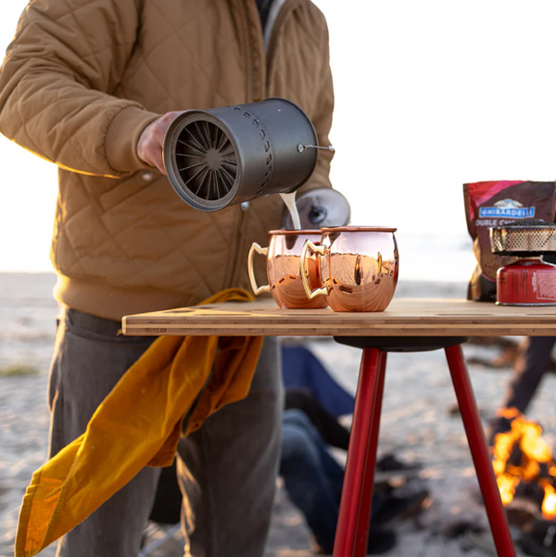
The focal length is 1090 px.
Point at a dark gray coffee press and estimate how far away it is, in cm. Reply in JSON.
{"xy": [239, 152], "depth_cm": 118.1}
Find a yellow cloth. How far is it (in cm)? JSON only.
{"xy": [136, 427], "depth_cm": 135.5}
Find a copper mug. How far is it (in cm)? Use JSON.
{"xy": [354, 268], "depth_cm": 122.0}
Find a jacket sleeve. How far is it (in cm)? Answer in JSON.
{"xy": [323, 118], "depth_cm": 175.6}
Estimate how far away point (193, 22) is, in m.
1.520
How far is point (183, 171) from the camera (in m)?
1.257
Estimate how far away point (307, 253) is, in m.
1.281
